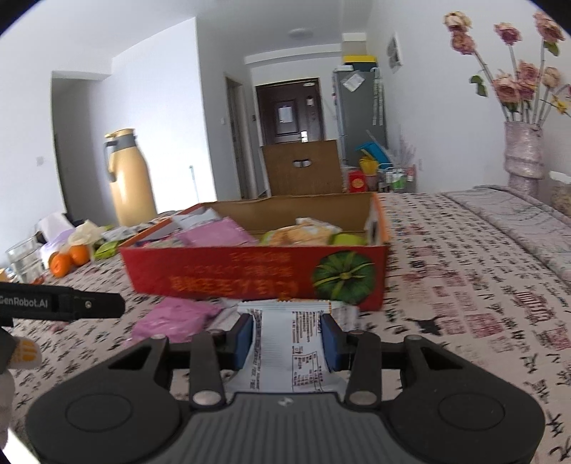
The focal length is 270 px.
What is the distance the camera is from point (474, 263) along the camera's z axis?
295 mm

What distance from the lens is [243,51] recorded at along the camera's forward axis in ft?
11.163

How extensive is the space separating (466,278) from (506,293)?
0.184 feet

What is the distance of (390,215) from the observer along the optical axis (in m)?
0.524

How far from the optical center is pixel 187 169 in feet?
9.052

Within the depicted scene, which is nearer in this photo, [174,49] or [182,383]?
[182,383]

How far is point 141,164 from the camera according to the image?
2.257ft

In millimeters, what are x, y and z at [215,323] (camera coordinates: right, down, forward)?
(-70, 63, 248)

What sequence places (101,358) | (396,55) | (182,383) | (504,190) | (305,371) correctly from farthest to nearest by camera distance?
1. (396,55)
2. (504,190)
3. (101,358)
4. (182,383)
5. (305,371)

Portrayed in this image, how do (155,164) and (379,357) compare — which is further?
(155,164)

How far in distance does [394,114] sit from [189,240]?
267.3cm

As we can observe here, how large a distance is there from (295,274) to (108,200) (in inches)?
151.21

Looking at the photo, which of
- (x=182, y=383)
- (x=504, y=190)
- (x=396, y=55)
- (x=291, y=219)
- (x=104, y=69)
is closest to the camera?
(x=182, y=383)

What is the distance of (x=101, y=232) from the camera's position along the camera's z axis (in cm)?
54.0

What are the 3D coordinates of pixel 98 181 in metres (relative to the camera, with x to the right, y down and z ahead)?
(-2.651, -1.087, 2.947)

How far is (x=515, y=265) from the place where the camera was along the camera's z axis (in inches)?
10.58

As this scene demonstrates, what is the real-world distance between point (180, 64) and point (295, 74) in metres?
2.417

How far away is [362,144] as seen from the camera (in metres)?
2.805

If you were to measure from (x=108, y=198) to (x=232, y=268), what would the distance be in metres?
3.785

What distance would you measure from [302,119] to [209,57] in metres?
2.228

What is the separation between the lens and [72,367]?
0.626 feet

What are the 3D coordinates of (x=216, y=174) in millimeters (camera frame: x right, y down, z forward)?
(-806, -959, 2866)

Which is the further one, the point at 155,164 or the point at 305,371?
the point at 155,164
